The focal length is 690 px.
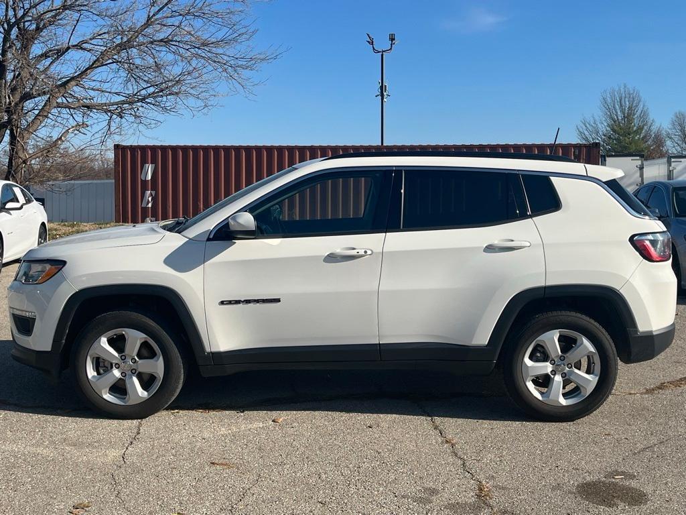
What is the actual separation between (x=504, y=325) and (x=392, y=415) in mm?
987

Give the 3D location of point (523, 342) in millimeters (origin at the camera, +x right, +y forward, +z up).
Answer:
(1184, 4508, -556)

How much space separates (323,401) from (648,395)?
2.44 meters

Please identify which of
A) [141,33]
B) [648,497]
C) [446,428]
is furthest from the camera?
[141,33]

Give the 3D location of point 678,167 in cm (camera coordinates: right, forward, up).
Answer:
(944, 1931, 251)

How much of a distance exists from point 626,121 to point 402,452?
51.0 m

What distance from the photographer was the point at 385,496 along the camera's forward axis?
3467 millimetres

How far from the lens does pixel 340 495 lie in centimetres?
348

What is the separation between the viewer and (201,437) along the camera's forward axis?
4.28 meters

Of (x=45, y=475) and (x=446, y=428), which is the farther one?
(x=446, y=428)

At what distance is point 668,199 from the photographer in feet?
30.9

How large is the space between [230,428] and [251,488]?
922mm

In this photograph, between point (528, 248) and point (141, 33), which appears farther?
point (141, 33)

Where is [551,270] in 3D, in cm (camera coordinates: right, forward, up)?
(135, 447, -8)

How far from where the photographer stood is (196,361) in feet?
14.9

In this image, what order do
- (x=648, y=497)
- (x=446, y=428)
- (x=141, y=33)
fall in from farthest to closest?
(x=141, y=33), (x=446, y=428), (x=648, y=497)

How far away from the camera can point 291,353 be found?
453cm

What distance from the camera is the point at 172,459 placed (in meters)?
3.93

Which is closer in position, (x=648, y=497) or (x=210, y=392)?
(x=648, y=497)

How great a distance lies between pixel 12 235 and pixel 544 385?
9.25 metres

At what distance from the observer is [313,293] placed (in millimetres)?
4461

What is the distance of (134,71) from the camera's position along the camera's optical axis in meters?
16.3

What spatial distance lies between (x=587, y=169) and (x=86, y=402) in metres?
3.72
